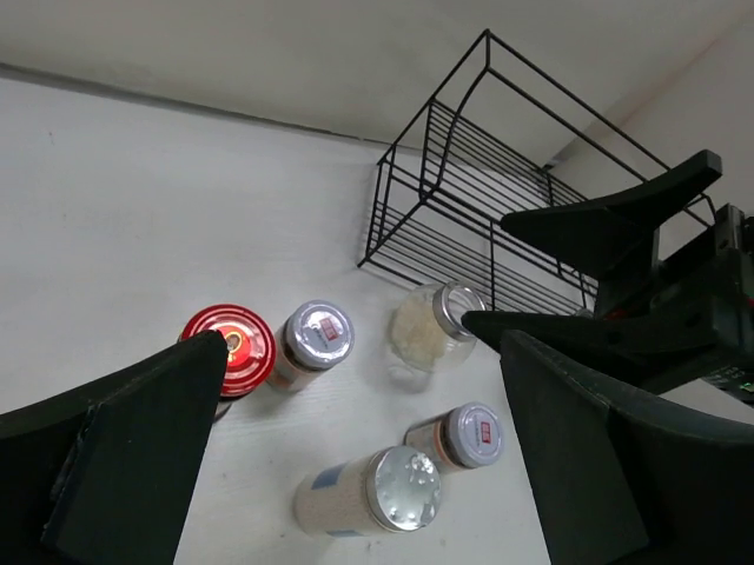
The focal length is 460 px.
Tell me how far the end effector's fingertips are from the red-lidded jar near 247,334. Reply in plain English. Measured from the fingertips, the red-lidded jar near 247,334 is 8.0 in away.
